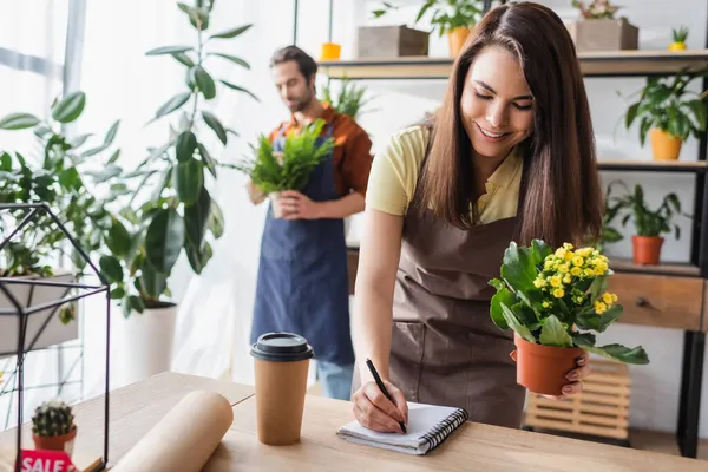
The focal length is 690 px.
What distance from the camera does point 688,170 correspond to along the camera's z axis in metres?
3.06

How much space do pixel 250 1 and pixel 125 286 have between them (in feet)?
5.49

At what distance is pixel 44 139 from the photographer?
91.4 inches

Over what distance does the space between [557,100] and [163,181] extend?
1627 millimetres

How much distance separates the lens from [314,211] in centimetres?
279

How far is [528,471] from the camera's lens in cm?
94

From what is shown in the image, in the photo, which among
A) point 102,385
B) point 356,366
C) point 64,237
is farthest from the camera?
point 102,385

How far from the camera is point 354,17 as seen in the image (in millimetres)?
3734

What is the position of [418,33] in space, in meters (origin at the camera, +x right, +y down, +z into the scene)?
(0.30, -0.96, 3.28)

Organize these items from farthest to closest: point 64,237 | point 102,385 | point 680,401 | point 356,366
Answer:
point 680,401 → point 102,385 → point 64,237 → point 356,366

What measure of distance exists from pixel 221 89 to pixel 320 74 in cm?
60

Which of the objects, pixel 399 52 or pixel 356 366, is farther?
pixel 399 52

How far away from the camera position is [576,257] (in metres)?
0.94

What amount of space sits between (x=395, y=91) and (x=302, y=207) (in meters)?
1.21

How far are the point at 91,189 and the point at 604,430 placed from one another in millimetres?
2388

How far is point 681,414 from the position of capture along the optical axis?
130 inches

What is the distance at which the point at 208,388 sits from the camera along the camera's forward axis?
4.14ft

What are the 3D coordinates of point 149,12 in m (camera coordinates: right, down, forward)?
(-0.86, -0.94, 2.92)

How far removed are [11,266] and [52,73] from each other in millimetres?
820

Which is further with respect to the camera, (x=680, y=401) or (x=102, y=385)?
(x=680, y=401)

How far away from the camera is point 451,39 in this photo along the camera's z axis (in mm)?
3184

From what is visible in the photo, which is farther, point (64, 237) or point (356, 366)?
point (64, 237)

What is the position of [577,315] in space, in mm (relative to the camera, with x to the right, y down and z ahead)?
(307, 109, 952)
